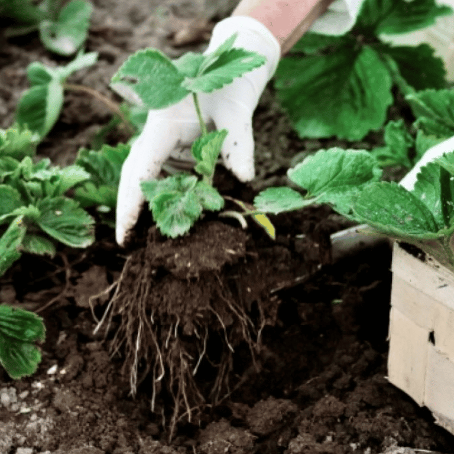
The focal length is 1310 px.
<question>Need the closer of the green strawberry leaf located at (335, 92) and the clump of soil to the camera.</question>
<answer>the clump of soil</answer>
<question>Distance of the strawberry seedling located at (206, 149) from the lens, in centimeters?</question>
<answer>around 95.3 cm</answer>
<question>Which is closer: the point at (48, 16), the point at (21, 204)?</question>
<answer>the point at (21, 204)</answer>
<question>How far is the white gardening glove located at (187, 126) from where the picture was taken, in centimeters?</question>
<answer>around 103.9 cm</answer>
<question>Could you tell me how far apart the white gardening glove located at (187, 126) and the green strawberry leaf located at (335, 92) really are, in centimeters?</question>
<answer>around 22.3 cm</answer>
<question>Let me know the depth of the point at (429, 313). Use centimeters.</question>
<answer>around 91.3 cm</answer>
